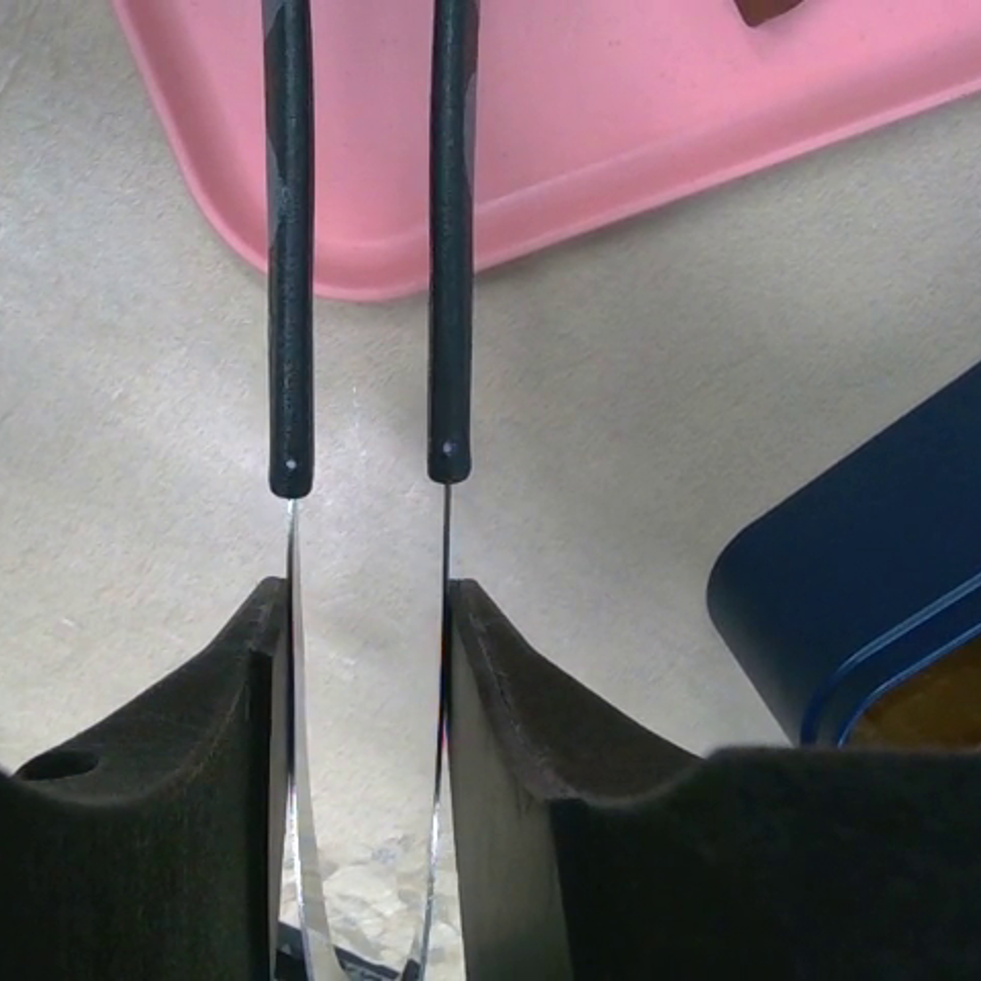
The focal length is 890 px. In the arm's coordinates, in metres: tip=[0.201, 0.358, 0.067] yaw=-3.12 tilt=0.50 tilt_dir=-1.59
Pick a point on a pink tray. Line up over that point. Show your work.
Pink tray: at (648, 101)
Where the gripper would land: (367, 475)
Offset right in the picture ≈ 0.054 m
Offset up in the picture ≈ 0.078 m
Picture right, in the arm's axes = (cos(yaw), sin(yaw)) = (cos(-3.12), sin(-3.12)) = (-1.000, -0.022)
Picture up, in the arm's axes = (-sin(yaw), cos(yaw)) = (0.022, -1.000)
Move = offset right * picture right + offset up * picture up = 0.054 * (-1.000, -0.022) + 0.078 * (0.022, -1.000) = (-0.052, -0.079) m
Goal = tip + move = (0.201, 0.358) + (-0.052, -0.079) = (0.149, 0.279) m
Length of the move = sqrt((-0.052)^2 + (-0.079)^2) = 0.095 m
Already lined up (within 0.02 m)? 0.095 >= 0.02, so no
